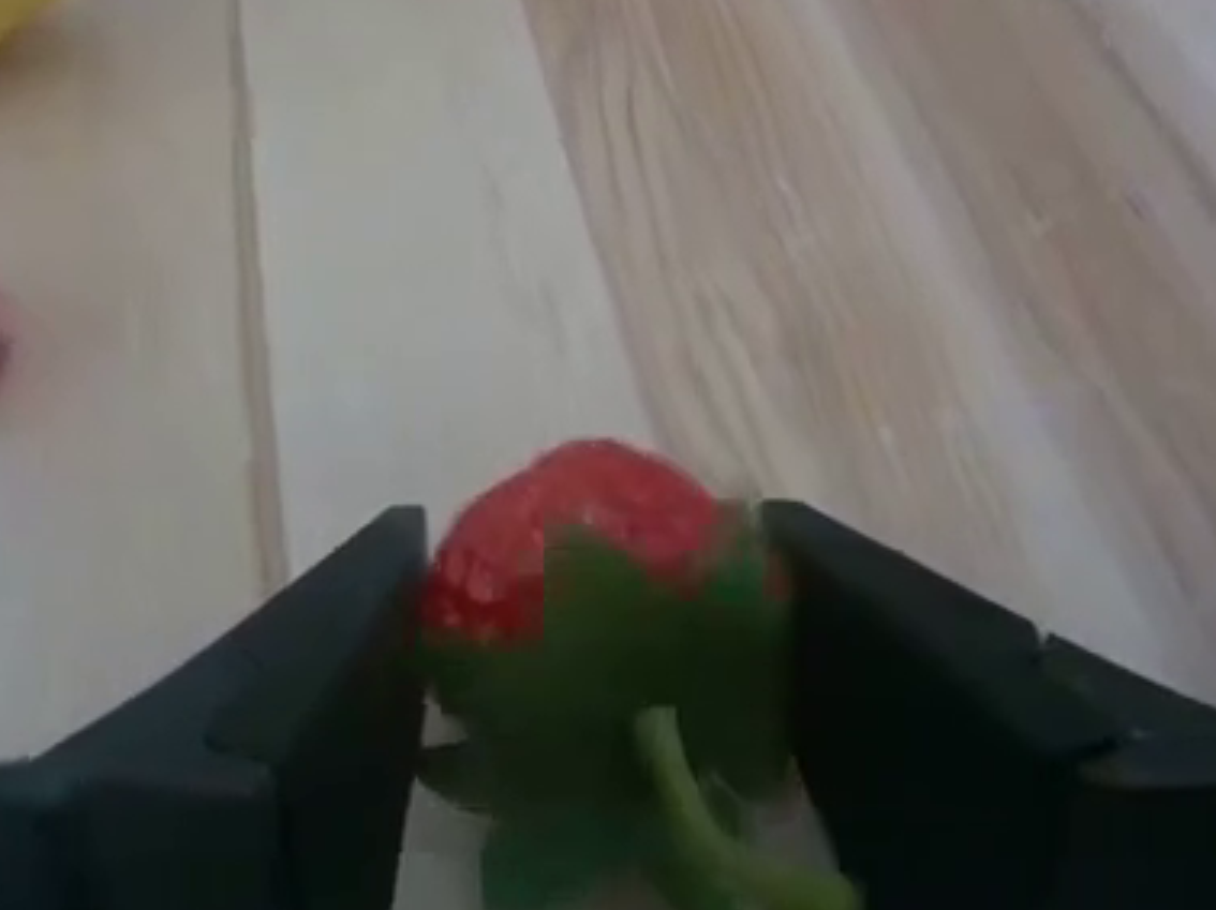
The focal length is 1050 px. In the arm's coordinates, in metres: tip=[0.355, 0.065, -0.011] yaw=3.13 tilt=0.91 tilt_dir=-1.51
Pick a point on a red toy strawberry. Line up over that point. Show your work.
Red toy strawberry: at (590, 577)
Spot straight below the gripper: (599, 540)
Offset right in the picture ≈ -0.002 m
Offset up in the picture ≈ -0.011 m
Picture right, in the arm's axes = (cos(yaw), sin(yaw)) = (cos(3.13), sin(3.13)) = (-1.000, 0.012)
Picture up, in the arm's axes = (-sin(yaw), cos(yaw)) = (-0.012, -1.000)
Move = offset right · picture right + offset up · picture up = -0.002 · (-1.000, 0.012) + (-0.011) · (-0.012, -1.000) = (0.002, 0.011) m
New position = tip + move = (0.355, 0.065) + (0.002, 0.011) = (0.357, 0.076) m
Length of the move = √(0.002² + 0.011²) = 0.011 m
Lined up before moving (within 0.02 m)? 0.011 < 0.02, so yes
